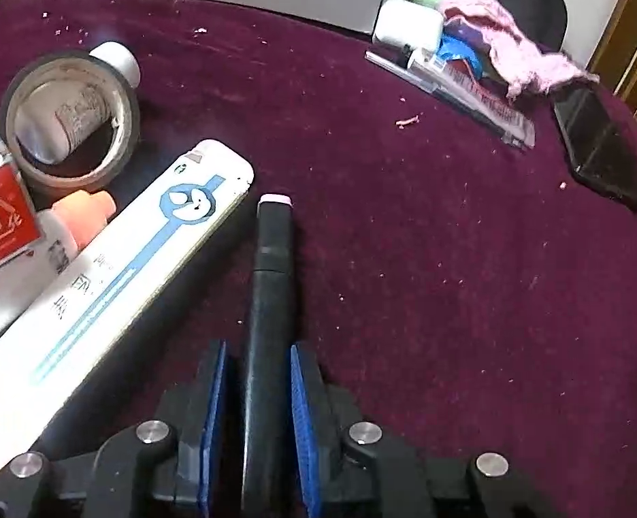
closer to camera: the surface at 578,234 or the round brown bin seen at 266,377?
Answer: round brown bin not found
Locate a marker with one point.
Answer: 270,300
Quick check: how far is the surface at 425,62 from the long flat box seen at 100,307?
Answer: about 250 mm
